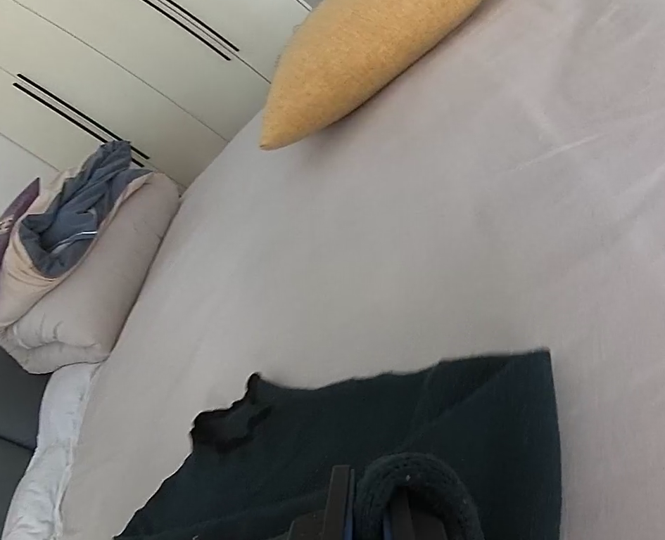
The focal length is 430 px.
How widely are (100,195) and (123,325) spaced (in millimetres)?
393

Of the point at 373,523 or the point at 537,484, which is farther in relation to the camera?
the point at 537,484

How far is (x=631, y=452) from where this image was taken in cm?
12.2

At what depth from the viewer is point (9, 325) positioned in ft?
3.61

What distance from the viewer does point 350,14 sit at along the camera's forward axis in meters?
0.48

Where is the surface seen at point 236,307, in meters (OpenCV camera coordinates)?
(-0.108, 0.040, 0.478)

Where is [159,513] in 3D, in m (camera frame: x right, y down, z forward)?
(-0.176, 0.228, 0.349)

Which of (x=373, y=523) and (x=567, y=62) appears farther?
(x=567, y=62)

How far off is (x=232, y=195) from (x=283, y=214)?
0.33 m

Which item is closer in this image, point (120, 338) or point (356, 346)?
point (356, 346)

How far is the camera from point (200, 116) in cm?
206.6

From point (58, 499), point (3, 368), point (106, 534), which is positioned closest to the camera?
point (106, 534)

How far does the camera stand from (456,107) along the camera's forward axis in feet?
1.22

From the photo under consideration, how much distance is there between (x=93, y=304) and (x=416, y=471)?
1162 mm

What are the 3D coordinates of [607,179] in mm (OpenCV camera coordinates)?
(149, -59, 203)

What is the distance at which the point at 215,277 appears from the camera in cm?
60.9

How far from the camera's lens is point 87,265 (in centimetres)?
106.6

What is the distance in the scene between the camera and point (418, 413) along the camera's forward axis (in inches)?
7.82

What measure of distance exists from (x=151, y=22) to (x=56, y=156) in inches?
36.62

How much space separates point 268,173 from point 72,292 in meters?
0.70

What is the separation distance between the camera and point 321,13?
1.693ft

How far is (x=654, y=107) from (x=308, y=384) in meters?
0.30

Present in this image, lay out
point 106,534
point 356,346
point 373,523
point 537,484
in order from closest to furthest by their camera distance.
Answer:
point 373,523
point 537,484
point 356,346
point 106,534
